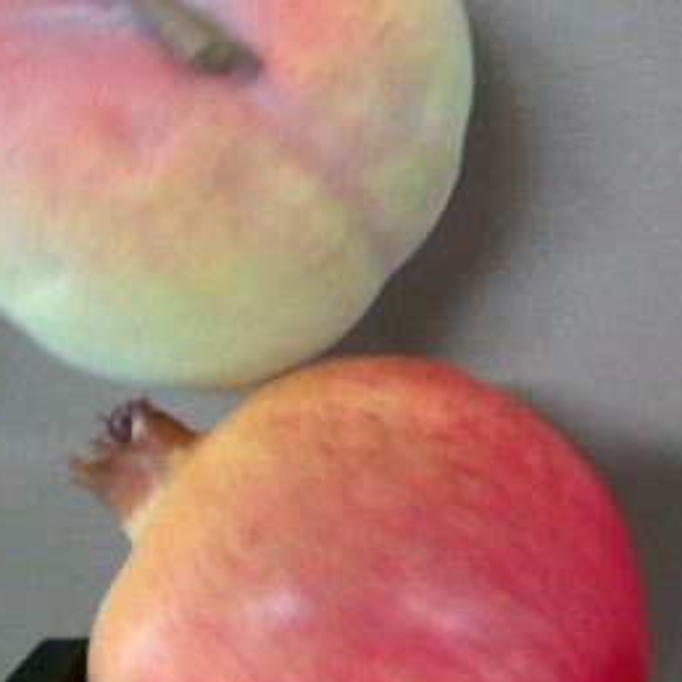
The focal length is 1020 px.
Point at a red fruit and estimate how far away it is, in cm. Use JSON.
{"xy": [375, 635], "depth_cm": 11.4}
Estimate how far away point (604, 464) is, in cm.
18.1
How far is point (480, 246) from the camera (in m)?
0.18
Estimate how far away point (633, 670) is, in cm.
12.8
